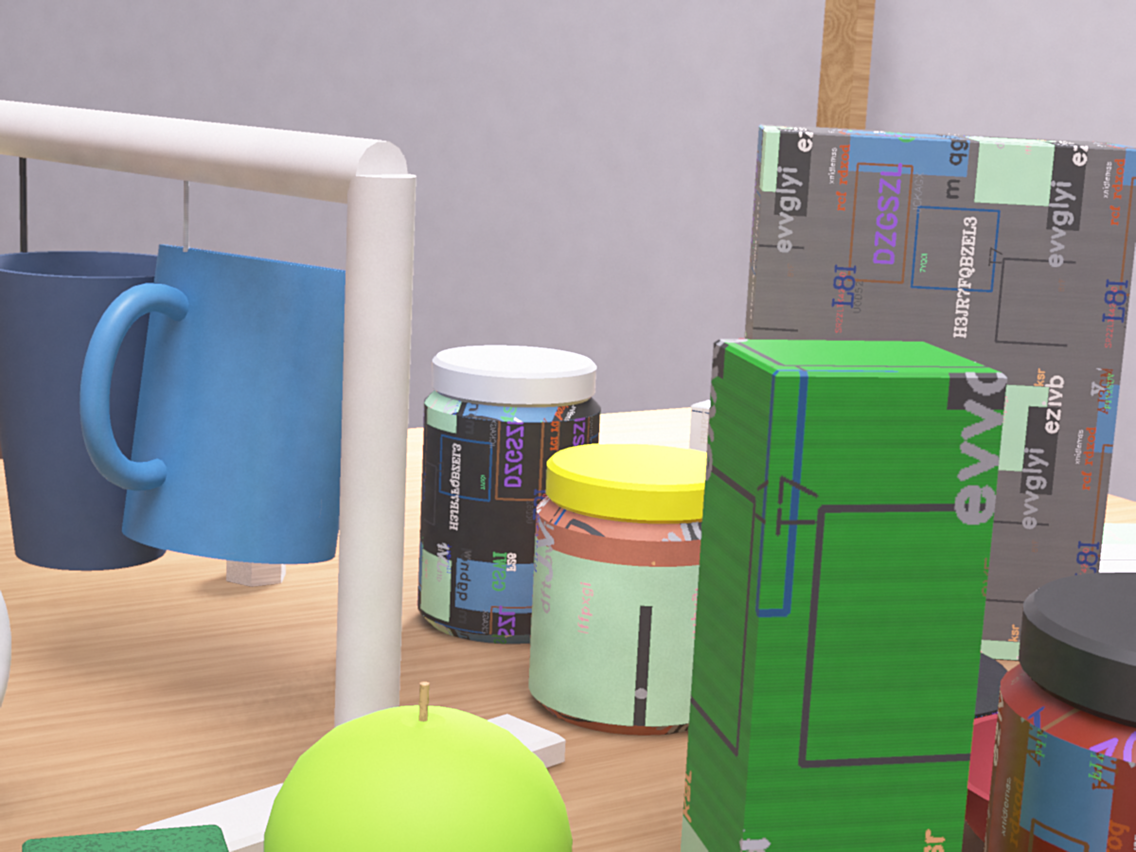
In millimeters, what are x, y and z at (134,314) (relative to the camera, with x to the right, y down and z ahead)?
(-148, -38, 630)

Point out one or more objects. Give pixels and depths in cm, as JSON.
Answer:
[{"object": "cup", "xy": [46, 410], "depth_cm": 67.7}]

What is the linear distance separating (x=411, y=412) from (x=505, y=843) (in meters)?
3.707

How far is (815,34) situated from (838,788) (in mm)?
3294

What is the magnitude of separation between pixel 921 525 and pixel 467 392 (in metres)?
0.454

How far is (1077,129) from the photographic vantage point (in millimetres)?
3267

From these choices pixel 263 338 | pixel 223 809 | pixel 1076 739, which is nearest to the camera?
pixel 1076 739

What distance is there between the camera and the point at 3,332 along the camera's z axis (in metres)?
0.677

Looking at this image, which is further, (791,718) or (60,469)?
(60,469)

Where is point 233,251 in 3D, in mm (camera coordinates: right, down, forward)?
(-791, -413, 4366)

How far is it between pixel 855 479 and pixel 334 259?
3.941m

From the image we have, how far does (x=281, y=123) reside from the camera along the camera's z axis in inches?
166.61

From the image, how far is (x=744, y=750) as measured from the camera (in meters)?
0.336

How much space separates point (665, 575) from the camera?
0.676 metres

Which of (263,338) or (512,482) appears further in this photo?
(512,482)

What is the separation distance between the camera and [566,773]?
25.73 inches

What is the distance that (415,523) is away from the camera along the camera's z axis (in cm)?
98.5

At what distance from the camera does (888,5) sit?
3.420m
